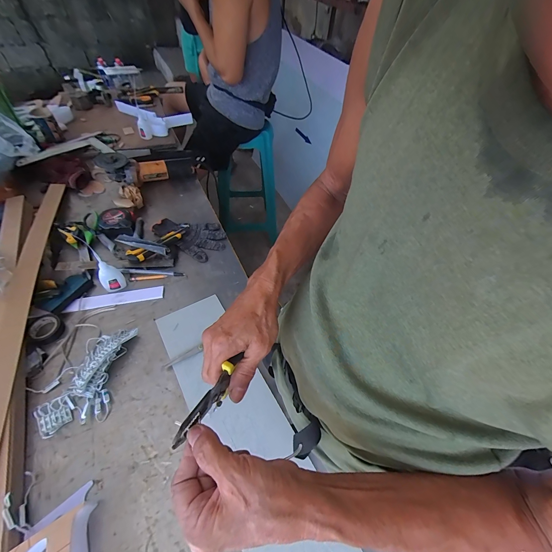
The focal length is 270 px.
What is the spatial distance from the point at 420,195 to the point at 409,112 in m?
0.06

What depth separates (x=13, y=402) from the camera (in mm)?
443

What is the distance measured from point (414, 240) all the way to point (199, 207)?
71.1 cm

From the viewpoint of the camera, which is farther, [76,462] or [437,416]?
[76,462]

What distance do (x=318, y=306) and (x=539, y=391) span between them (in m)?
0.18

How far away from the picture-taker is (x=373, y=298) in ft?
0.84

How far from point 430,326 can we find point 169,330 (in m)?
0.49

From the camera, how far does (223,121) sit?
1116mm

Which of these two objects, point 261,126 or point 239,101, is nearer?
point 239,101

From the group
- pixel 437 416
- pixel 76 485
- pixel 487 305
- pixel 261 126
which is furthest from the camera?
pixel 261 126

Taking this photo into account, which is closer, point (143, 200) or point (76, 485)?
point (76, 485)

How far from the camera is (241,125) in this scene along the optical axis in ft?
3.72

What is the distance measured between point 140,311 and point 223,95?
1001 mm

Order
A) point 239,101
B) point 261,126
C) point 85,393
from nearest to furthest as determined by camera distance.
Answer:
1. point 85,393
2. point 239,101
3. point 261,126

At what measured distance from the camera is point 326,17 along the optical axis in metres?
1.97

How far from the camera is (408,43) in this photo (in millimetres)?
194

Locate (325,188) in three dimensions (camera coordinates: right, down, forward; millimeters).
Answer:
(76, -136, 410)

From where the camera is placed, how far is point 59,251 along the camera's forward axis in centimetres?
65.9

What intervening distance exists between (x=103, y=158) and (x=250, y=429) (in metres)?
0.81

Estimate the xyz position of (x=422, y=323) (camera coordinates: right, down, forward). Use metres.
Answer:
(0.114, 0.037, 0.208)

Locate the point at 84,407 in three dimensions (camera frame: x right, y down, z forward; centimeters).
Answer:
(-32.0, 22.0, 44.3)

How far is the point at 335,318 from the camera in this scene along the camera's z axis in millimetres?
293

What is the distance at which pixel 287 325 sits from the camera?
0.35m
